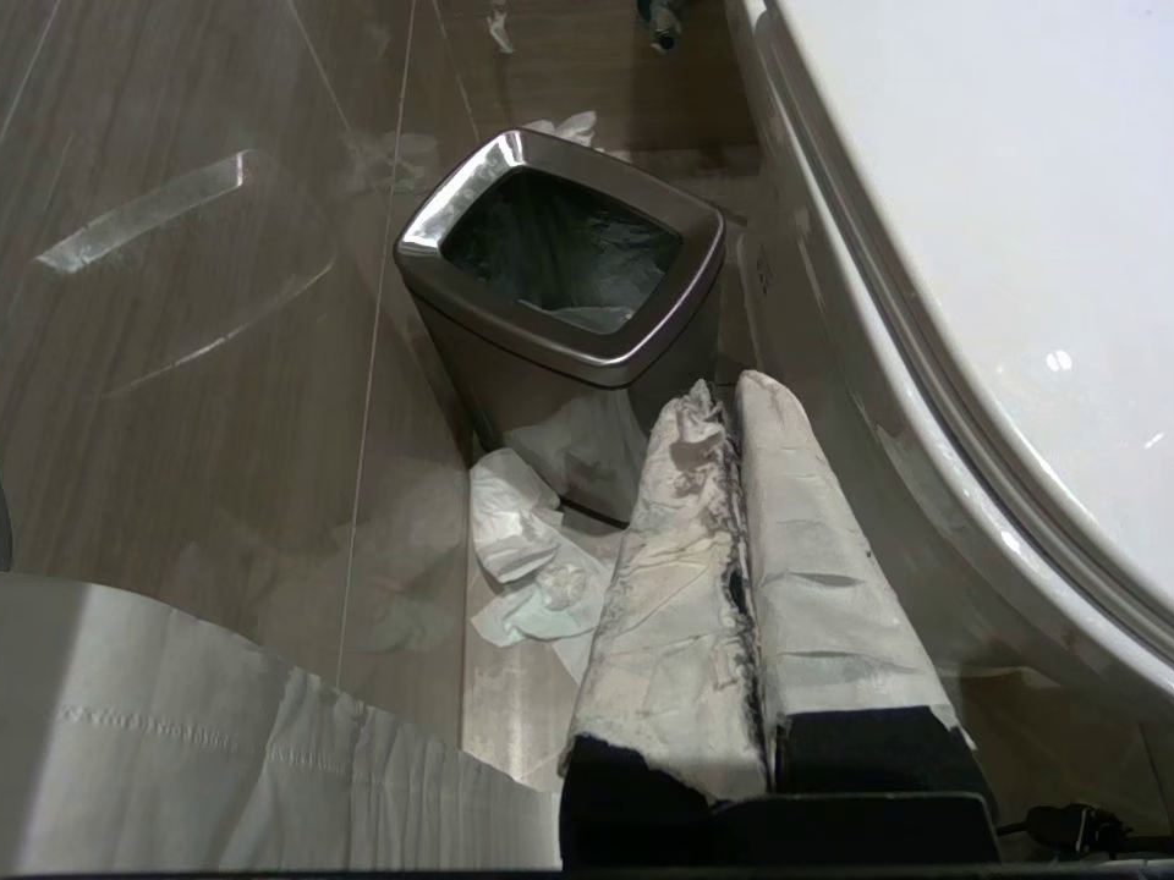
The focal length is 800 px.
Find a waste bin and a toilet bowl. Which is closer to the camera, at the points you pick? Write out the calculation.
Waste bin: at (559, 252), depth ≈ 66.7 cm
Toilet bowl: at (1086, 276), depth ≈ 34.4 cm
Comparison: 34.4 < 66.7
Closer: toilet bowl
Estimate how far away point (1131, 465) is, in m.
0.307
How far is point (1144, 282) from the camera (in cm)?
34.4
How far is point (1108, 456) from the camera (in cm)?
30.8
